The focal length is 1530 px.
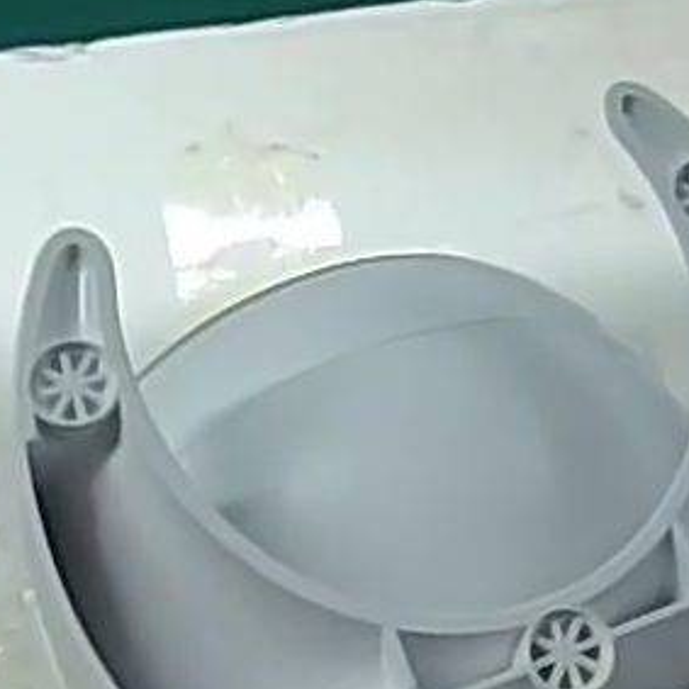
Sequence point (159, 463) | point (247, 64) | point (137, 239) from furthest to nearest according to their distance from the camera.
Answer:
1. point (247, 64)
2. point (137, 239)
3. point (159, 463)

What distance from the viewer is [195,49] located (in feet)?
1.52

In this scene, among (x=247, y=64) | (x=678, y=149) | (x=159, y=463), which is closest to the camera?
(x=159, y=463)

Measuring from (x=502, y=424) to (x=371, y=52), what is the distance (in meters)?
0.26

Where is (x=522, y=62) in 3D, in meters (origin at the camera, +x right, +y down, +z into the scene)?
(0.054, -0.086, 0.460)

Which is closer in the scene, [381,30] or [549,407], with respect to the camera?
[549,407]

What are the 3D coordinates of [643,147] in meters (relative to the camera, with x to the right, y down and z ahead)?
(0.045, -0.030, 0.227)

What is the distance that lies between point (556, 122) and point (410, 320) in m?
0.22

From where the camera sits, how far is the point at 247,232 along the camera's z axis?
1.361 ft

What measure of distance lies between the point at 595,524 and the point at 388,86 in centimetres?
25.8

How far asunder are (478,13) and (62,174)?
14.2 cm

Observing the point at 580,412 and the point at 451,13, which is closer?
the point at 580,412

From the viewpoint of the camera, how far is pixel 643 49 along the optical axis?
0.46 meters

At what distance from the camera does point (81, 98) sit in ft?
1.47

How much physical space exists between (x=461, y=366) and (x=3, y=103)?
25.1 cm

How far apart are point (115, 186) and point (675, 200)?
22.8 cm

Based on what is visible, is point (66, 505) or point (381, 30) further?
point (381, 30)

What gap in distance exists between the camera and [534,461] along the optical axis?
0.735 ft

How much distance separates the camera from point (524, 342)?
0.776ft

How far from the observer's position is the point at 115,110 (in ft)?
1.46

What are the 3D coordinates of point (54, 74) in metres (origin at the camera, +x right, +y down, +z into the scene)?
(-0.085, -0.079, 0.454)

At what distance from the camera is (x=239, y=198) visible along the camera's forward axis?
16.62 inches

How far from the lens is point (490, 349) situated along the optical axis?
0.23 m
